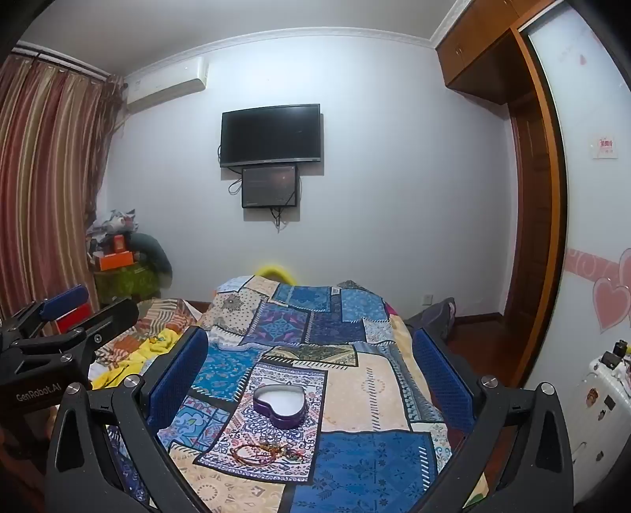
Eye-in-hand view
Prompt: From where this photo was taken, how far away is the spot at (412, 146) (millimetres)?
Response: 1558mm.

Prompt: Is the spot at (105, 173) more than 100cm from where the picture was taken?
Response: Yes.

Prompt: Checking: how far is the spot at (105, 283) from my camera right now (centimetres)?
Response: 142.8cm.

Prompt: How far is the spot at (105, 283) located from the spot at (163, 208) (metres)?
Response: 0.805m.

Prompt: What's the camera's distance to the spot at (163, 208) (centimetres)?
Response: 177.7cm.

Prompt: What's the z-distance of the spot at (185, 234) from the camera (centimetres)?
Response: 180.8cm.

